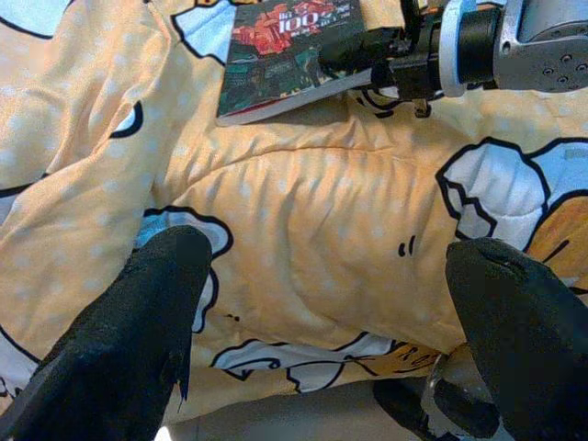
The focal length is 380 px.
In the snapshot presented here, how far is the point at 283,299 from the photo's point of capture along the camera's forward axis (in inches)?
14.57

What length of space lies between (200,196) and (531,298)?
0.898 ft

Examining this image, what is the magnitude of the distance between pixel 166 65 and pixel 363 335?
0.364 m

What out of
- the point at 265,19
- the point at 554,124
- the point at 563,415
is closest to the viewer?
the point at 563,415

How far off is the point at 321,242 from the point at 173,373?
26.0cm

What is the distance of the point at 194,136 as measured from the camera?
32.1 centimetres

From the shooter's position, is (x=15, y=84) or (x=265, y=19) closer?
(x=15, y=84)

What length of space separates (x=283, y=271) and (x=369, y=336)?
0.187 meters

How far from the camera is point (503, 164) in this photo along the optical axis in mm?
330

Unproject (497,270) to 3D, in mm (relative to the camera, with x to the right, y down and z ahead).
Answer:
(43, 10, 80)

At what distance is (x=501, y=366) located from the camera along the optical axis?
0.253ft

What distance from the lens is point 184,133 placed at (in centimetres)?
32.3

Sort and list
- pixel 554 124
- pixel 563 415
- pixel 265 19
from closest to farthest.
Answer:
pixel 563 415 → pixel 554 124 → pixel 265 19

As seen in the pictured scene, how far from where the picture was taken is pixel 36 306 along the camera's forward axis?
0.284 metres

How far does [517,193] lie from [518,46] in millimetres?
138

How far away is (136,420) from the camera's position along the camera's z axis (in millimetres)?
64

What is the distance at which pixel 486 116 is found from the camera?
1.111 feet

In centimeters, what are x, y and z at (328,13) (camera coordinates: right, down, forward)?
(3.3, -22.2, 39.7)

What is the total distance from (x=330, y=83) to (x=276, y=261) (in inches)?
6.30

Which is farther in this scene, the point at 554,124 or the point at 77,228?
the point at 554,124

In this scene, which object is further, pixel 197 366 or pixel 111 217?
pixel 197 366

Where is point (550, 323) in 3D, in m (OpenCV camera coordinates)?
(0.044, 0.017, 0.066)

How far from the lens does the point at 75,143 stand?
0.936 feet
